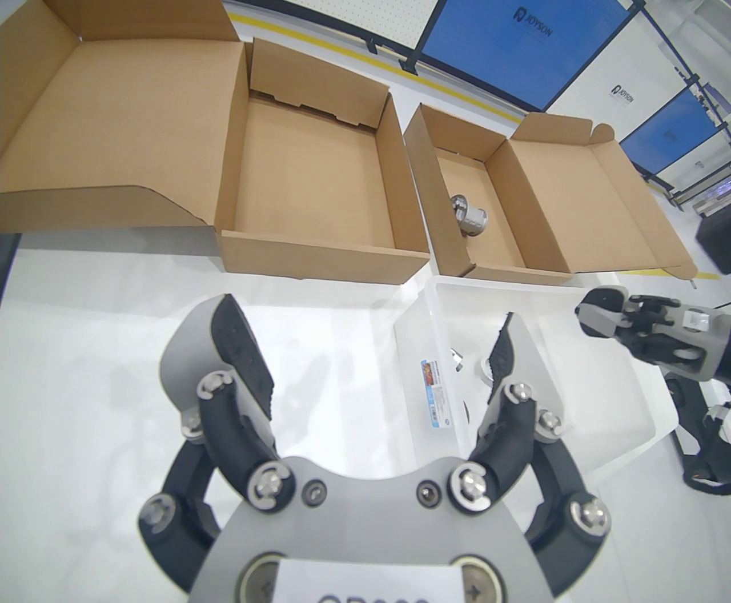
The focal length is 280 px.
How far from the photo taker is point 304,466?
64mm

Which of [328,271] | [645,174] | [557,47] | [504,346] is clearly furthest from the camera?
[645,174]

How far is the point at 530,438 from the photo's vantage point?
72mm

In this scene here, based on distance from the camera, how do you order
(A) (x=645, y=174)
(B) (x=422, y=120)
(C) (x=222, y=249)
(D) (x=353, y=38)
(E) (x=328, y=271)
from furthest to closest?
(A) (x=645, y=174)
(D) (x=353, y=38)
(B) (x=422, y=120)
(E) (x=328, y=271)
(C) (x=222, y=249)

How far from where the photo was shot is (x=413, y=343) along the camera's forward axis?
283 mm

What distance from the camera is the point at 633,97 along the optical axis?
213.1 cm

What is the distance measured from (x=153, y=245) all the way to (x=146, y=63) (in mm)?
214

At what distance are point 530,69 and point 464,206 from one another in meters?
2.341

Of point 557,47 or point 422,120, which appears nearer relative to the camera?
point 422,120

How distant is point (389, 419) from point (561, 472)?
0.227m

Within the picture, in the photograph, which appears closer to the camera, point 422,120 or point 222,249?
point 222,249

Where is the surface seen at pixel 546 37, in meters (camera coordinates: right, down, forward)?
(1.208, -1.736, 1.605)

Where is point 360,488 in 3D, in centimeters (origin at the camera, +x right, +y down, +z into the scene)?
(0.0, 4.2, 6.1)

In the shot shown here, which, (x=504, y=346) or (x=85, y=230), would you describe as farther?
(x=85, y=230)

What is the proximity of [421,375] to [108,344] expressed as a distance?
28.0 centimetres

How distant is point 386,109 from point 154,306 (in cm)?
41.7

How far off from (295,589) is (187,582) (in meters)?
0.031

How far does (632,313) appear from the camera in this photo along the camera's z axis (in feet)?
0.783

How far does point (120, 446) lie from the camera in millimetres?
198

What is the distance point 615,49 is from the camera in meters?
1.722

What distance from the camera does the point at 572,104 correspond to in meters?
2.147

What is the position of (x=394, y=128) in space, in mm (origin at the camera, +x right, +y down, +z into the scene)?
(48, -253, 388)

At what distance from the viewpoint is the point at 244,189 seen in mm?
328
